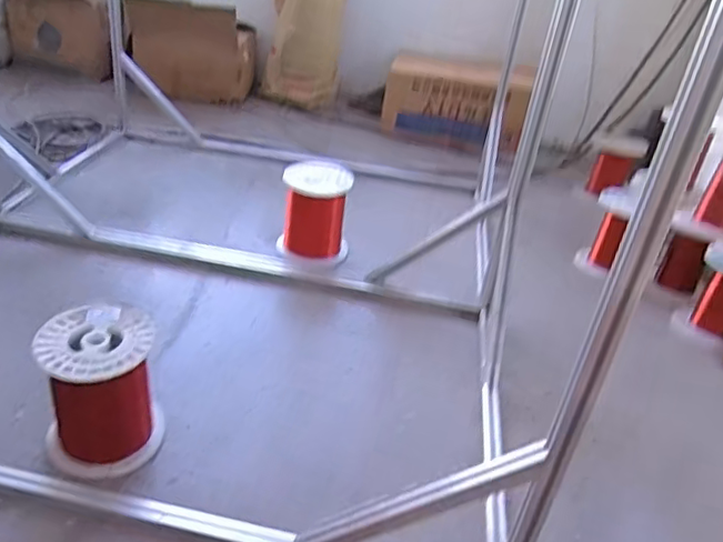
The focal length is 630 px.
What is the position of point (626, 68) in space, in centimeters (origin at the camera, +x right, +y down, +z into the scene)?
(92.4, -70.9, 226.2)

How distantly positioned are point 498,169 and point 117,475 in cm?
157.4

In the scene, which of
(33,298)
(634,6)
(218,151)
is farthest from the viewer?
(218,151)

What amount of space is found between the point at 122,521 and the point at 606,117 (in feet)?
6.93

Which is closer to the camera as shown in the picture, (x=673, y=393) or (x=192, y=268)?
(x=673, y=393)

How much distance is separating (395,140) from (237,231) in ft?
3.79

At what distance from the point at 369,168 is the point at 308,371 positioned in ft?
5.26

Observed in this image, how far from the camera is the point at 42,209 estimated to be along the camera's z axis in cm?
178.4

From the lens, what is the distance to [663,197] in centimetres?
63.4

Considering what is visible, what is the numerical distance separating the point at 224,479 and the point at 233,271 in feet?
2.17

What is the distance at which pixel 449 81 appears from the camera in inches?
103.16

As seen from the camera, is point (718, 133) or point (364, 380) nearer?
point (364, 380)

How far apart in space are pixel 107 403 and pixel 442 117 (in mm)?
2008

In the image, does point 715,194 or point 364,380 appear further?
point 715,194

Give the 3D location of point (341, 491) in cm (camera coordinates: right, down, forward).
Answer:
(-3.8, 41.2, 117.1)

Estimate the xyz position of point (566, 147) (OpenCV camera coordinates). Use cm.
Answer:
(78.9, -47.8, 247.9)

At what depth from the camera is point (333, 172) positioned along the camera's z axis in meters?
1.75

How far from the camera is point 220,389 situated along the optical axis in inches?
51.15

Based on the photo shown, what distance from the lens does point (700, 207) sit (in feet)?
5.69

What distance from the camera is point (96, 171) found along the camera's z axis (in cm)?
217.2

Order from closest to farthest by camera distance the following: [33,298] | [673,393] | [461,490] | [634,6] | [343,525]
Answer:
[461,490]
[343,525]
[33,298]
[673,393]
[634,6]

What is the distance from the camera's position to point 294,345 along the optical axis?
4.805ft

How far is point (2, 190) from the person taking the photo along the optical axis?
175.9 cm
